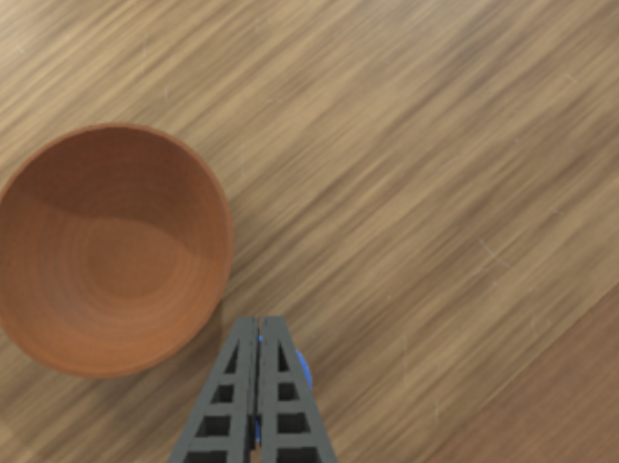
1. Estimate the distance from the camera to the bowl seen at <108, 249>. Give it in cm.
Looking through the camera, the bowl seen at <108, 249> is about 36.7cm away.
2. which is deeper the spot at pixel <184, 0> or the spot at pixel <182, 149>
Between the spot at pixel <184, 0> and the spot at pixel <182, 149>, the object deeper in the scene is the spot at pixel <184, 0>.
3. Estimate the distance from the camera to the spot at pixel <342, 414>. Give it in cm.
The z-distance from the camera to the spot at pixel <342, 414> is 34.9cm.
